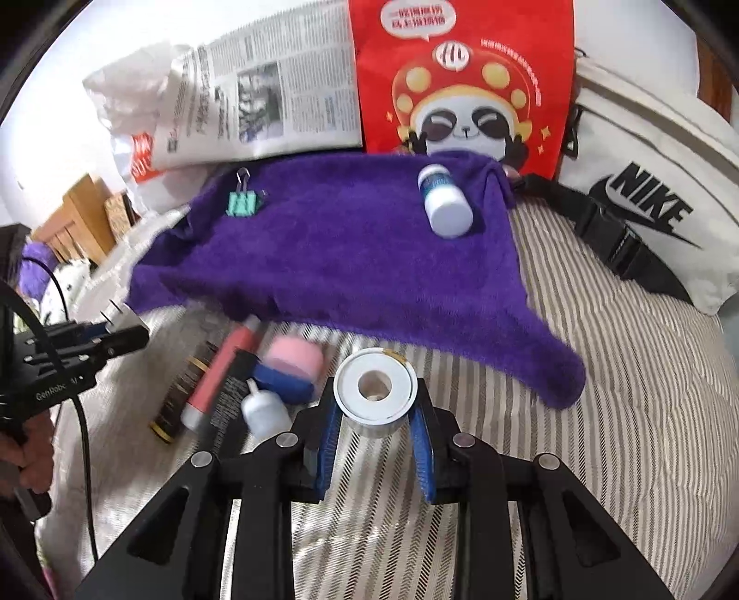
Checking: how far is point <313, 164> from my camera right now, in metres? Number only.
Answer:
0.295
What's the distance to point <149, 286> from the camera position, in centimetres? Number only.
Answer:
20.1
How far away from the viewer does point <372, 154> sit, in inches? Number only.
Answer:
11.0
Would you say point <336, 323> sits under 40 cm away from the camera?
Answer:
yep
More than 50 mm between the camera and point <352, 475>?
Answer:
yep
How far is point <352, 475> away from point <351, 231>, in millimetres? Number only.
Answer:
190
